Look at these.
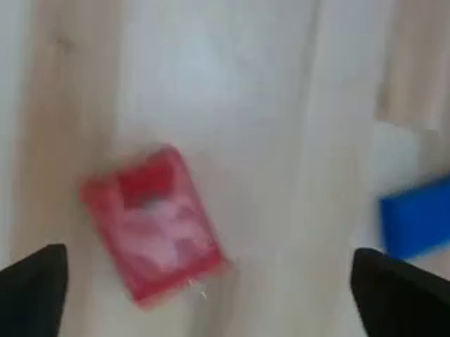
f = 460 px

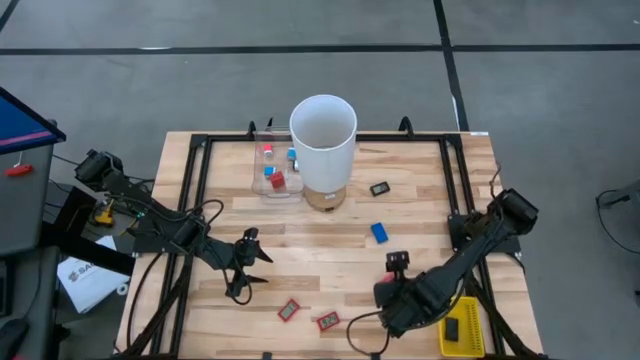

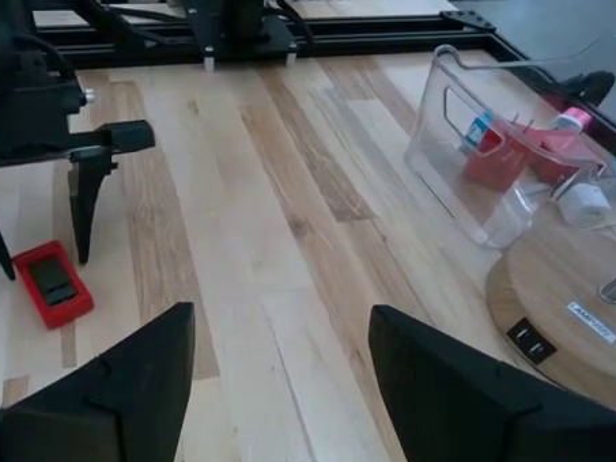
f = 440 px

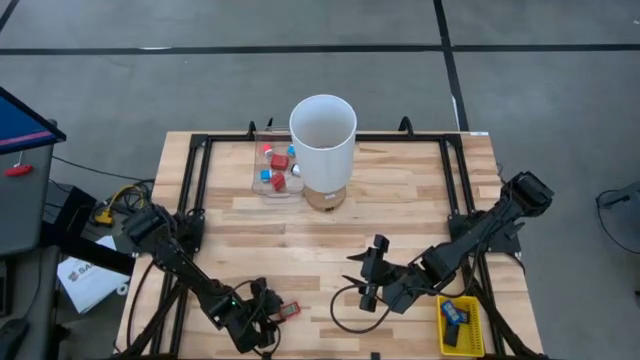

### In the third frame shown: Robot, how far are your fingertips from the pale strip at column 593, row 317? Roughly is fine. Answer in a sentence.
The gap between the jaw tips and the pale strip at column 593, row 317 is about 31 cm.

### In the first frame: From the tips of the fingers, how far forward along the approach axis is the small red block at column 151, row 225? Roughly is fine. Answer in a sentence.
The forward distance from the fingertips along the tool axis to the small red block at column 151, row 225 is 8 cm.

